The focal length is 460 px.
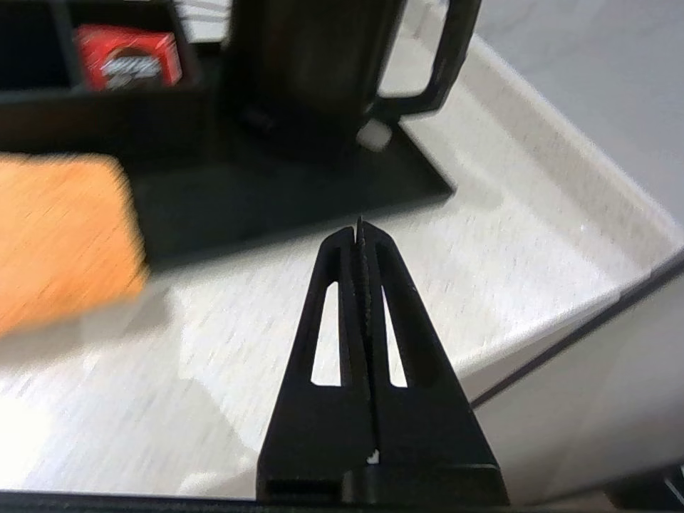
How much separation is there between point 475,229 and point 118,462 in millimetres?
316

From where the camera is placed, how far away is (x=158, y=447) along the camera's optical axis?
233mm

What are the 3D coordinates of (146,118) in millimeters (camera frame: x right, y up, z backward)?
(-135, 94, -306)

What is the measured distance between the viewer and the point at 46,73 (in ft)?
1.018

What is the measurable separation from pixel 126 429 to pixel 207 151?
21.1cm

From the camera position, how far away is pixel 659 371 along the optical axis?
433 mm

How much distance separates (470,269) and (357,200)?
10.7cm

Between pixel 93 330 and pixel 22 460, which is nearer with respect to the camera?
pixel 22 460

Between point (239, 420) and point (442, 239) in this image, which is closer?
point (239, 420)

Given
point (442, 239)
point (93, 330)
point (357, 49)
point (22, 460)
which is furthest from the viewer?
point (442, 239)

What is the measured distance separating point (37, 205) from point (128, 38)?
153 mm

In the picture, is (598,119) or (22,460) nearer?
(22,460)

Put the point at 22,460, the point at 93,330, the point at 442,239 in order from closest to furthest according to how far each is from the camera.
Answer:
1. the point at 22,460
2. the point at 93,330
3. the point at 442,239

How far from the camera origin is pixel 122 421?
0.772 ft

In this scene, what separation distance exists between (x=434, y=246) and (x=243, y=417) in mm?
204

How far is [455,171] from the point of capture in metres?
0.438

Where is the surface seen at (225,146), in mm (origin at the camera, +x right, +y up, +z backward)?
(-94, 88, -361)

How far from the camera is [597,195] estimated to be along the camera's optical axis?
1.445 feet

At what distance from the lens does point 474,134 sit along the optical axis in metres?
0.480

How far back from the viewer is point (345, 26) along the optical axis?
0.303 metres

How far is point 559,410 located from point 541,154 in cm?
29.5

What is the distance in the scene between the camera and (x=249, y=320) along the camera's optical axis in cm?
29.0

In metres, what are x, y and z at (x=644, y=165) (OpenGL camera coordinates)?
(0.266, 0.080, -0.413)
